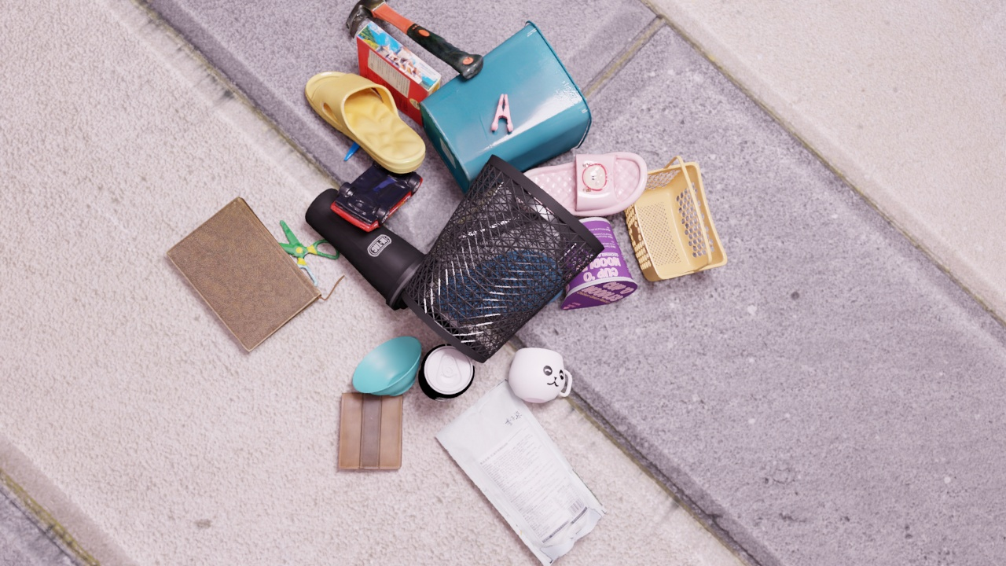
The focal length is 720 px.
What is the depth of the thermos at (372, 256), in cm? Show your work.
Edge pixels: (308, 207), (406, 306)
True size across the view ≈ 22.4 cm
Size in the image = √((406 - 308)² + (306 - 207)²) = 139 px
Depth = focal length · true size / size in the image = 720 · 22.4 / 139 = 116.0 cm
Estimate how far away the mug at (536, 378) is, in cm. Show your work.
Edge pixels: (507, 378), (572, 378)
True size across the view ≈ 10.6 cm
Size in the image = 572 - 507 = 65 px
Depth = focal length · true size / size in the image = 720 · 10.6 / 65 = 117.4 cm
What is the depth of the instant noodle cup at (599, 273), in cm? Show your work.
Edge pixels: (596, 216), (596, 306)
True size across the view ≈ 14.9 cm
Size in the image = 306 - 216 = 90 px
Depth = focal length · true size / size in the image = 720 · 14.9 / 90 = 119.2 cm
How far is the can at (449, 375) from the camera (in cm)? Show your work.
Edge pixels: (418, 372), (474, 372)
True size across the view ≈ 8.6 cm
Size in the image = 474 - 418 = 56 px
Depth = focal length · true size / size in the image = 720 · 8.6 / 56 = 110.6 cm
